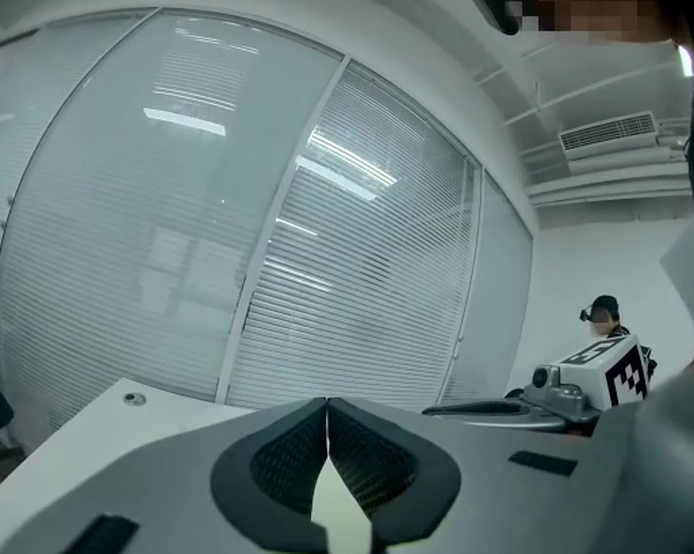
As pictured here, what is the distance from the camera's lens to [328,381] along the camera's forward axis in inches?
26.98

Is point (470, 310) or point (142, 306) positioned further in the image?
point (470, 310)

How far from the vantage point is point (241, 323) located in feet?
1.801

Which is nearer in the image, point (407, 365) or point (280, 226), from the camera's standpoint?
point (280, 226)

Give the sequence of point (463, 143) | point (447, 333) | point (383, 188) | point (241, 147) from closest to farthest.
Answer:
point (241, 147) → point (383, 188) → point (447, 333) → point (463, 143)

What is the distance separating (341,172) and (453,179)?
725 mm

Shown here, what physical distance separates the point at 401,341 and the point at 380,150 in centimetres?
82.8

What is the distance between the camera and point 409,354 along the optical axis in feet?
2.839

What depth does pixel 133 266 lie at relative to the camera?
407 mm

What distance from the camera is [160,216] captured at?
0.449 metres

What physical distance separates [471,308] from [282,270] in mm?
1050

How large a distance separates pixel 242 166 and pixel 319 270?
427mm

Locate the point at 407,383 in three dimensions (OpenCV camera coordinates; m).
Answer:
(0.293, 0.486, 0.864)

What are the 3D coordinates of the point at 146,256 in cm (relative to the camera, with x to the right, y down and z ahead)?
(-56.8, -7.7, 42.9)

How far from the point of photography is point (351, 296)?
73.8 centimetres

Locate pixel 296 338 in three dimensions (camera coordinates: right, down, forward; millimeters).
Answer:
(-165, 205, 644)

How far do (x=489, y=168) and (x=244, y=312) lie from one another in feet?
5.719

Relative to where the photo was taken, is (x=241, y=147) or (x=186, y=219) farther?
(x=241, y=147)

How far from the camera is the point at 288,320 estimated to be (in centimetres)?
63.4

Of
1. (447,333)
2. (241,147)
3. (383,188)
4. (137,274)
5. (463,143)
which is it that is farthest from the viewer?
(463,143)

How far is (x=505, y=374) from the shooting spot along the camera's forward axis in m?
1.402

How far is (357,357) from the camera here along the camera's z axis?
0.744 meters

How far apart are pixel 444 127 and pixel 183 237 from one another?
141.8cm
